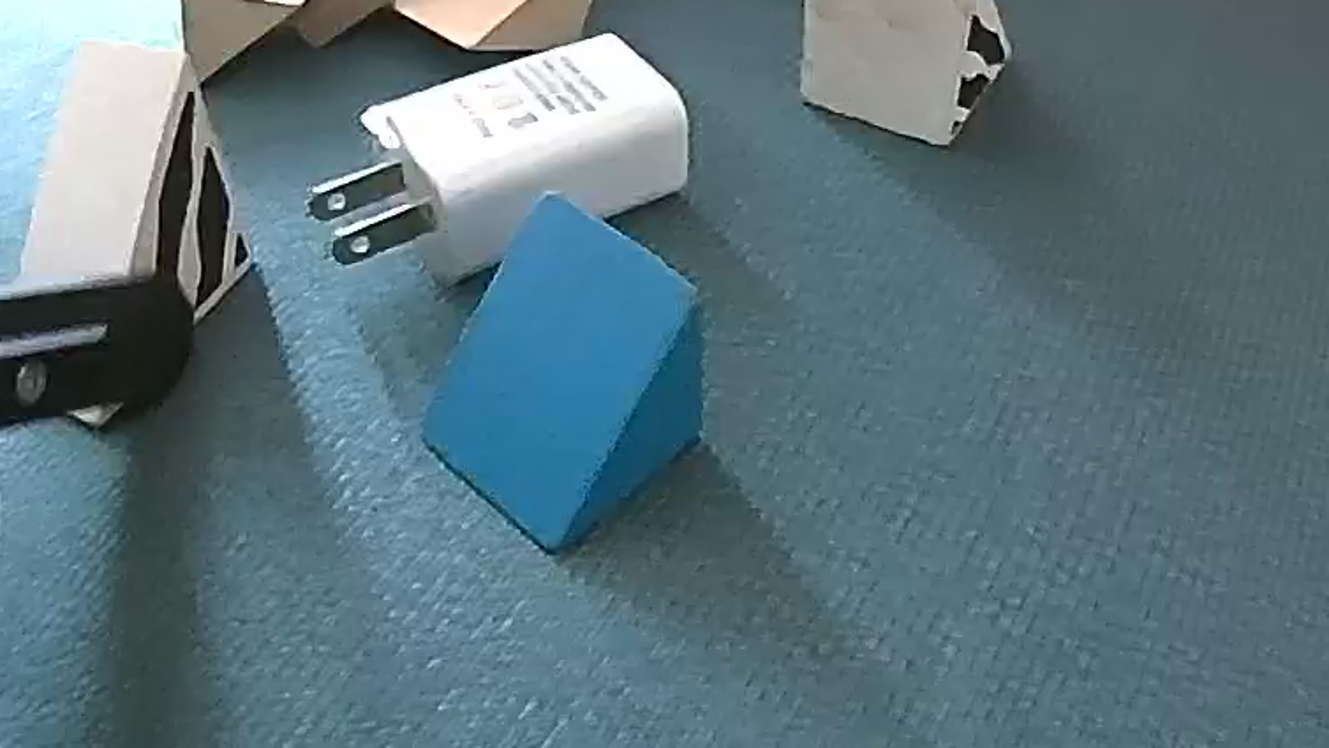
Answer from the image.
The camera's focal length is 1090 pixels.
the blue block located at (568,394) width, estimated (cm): 3.3
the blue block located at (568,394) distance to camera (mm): 135
